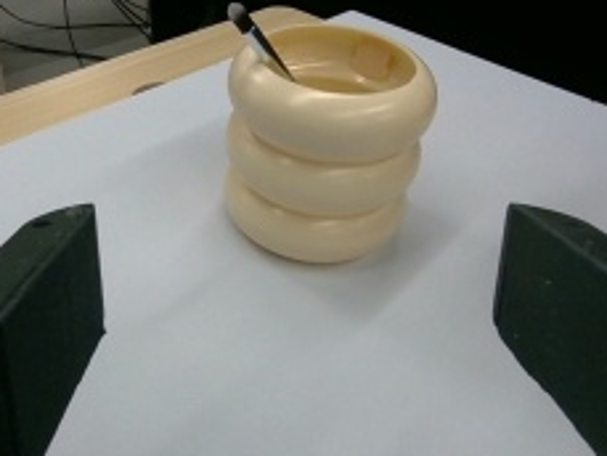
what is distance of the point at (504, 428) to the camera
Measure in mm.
252

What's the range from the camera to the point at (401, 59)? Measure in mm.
297

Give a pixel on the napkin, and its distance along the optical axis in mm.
not in the image

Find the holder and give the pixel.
(327, 141)

